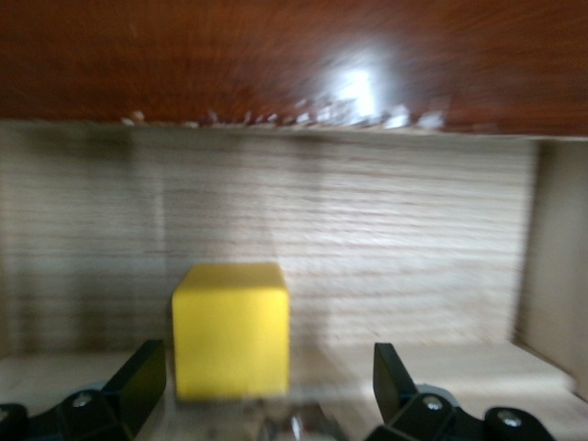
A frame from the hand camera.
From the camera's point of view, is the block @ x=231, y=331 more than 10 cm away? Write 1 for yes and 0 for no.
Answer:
1
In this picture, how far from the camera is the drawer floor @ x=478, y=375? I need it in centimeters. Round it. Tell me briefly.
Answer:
The range from the camera to the drawer floor @ x=478, y=375 is 19 cm.
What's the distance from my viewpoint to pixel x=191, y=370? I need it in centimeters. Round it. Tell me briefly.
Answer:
From the lens, pixel x=191, y=370 is about 15 cm away.
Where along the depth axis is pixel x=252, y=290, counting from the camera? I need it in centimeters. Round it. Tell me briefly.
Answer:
The distance between the lens and pixel x=252, y=290 is 15 cm.
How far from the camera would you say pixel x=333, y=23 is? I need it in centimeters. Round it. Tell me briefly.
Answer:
Along the camera's viewing axis, pixel x=333, y=23 is 11 cm out.
